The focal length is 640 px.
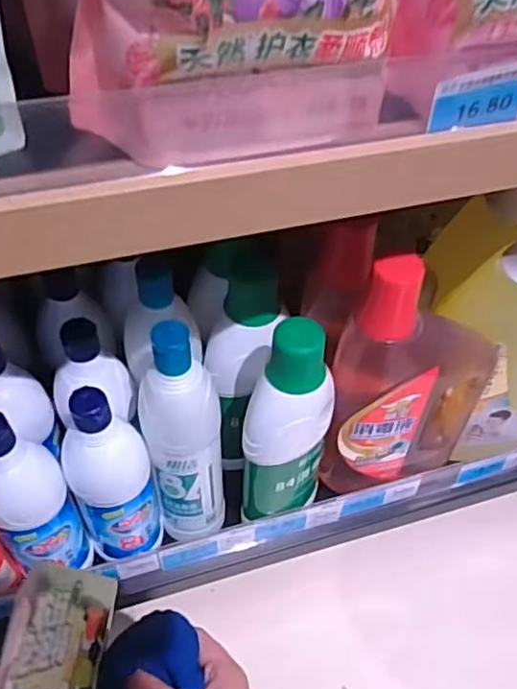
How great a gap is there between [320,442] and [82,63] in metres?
0.348

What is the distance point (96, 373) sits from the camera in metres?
0.523

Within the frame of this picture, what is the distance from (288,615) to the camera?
65.7 centimetres

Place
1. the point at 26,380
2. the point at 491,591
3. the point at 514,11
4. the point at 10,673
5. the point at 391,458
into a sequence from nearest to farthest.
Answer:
the point at 10,673 < the point at 514,11 < the point at 26,380 < the point at 391,458 < the point at 491,591

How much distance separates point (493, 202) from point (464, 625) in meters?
0.442

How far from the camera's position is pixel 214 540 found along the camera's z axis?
1.982 ft

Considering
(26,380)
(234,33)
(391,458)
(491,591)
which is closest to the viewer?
(234,33)

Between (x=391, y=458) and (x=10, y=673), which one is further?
(x=391, y=458)

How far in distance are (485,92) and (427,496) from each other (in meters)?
0.419

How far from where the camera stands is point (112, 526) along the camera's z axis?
53.3 cm

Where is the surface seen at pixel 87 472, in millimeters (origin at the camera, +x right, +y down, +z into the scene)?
(-132, 102, 490)

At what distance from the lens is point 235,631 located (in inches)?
26.00

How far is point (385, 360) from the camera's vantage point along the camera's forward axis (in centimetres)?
53.7

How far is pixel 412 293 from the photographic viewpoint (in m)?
0.485

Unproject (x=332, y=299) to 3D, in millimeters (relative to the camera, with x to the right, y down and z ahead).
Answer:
(61, -31, 544)

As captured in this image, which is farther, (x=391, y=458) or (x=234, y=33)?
(x=391, y=458)

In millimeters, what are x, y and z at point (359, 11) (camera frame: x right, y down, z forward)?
(44, -139, 314)

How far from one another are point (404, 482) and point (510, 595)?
0.698 ft

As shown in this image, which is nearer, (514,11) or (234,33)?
(234,33)

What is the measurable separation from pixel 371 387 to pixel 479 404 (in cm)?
14.2

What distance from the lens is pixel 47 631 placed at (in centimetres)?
29.4

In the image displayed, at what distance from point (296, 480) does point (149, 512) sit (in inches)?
5.38

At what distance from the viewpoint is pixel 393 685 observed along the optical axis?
62.2 cm
